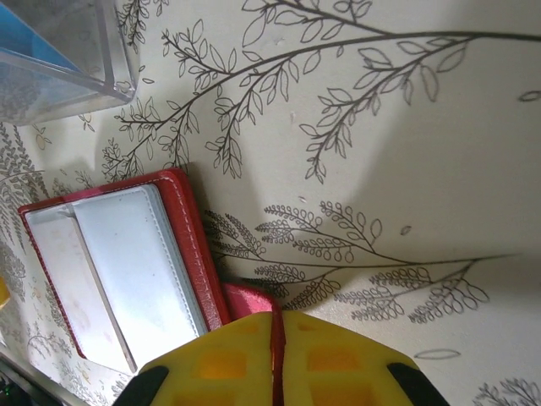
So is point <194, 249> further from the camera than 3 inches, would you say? yep
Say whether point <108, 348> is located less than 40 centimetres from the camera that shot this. yep
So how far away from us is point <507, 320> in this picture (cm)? 6.9 centimetres
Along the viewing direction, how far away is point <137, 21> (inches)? 4.0 inches
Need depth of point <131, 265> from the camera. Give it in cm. 12.9 centimetres
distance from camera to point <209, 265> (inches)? 4.3 inches
